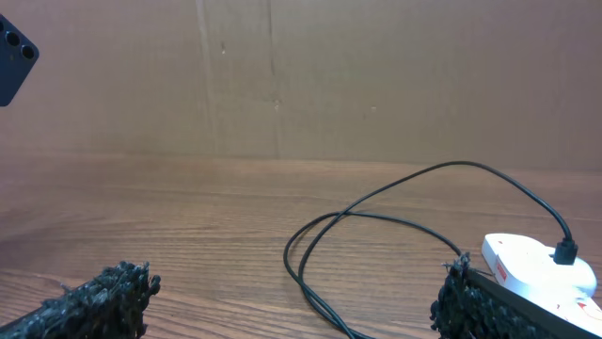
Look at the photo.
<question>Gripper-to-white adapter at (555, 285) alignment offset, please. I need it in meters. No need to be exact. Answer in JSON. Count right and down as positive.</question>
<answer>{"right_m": 0.21, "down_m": 0.12}</answer>
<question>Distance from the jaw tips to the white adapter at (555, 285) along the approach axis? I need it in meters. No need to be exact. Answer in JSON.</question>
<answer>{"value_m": 0.12}</answer>
